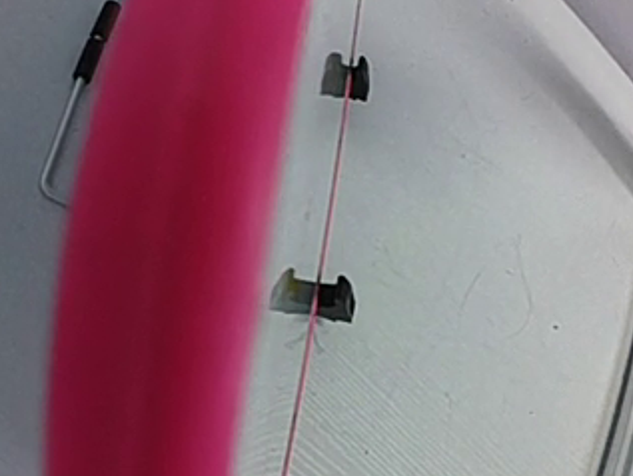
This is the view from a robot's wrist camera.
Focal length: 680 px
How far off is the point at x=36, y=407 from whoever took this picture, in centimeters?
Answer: It's about 27.1 centimeters away.
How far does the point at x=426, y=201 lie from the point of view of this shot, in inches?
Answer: It's roughly 17.8 inches from the lens.
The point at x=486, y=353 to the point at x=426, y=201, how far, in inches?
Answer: About 4.3 inches apart.
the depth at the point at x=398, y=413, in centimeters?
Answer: Around 37.3 centimeters.
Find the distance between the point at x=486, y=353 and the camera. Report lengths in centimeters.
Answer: About 42.9 centimeters.
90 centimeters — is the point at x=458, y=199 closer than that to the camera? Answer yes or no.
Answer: Yes
